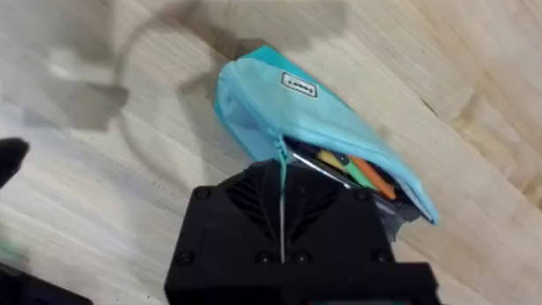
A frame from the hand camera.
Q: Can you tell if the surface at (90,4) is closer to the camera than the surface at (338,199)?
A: no
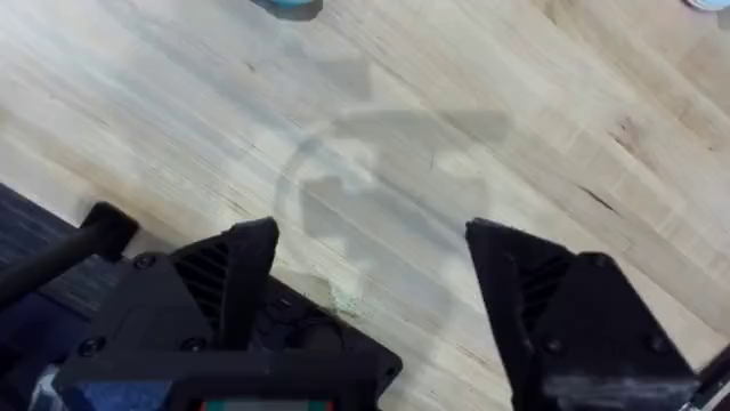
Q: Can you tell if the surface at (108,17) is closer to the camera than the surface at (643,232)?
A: yes
